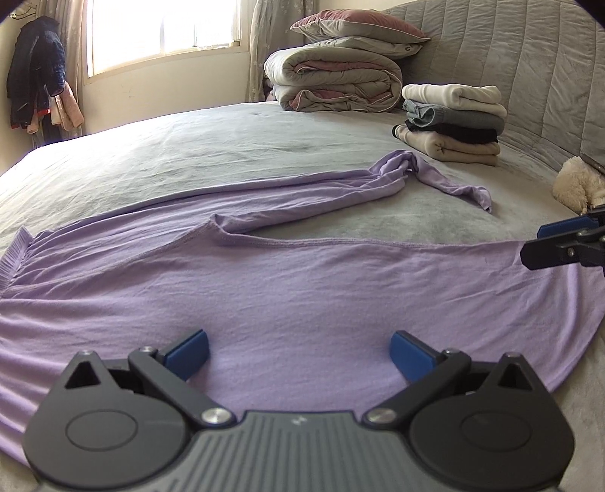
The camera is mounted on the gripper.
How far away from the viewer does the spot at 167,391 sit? Somewhere near 2.6 in.
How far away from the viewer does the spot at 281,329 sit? Somewhere near 6.0 in.
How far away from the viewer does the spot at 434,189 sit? Somewhere near 13.2 in.
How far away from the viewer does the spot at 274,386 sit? Somewhere near 4.8 in.
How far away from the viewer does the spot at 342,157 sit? Somewhere near 16.9 in.
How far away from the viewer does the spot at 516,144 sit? Somewhere near 22.4 in.
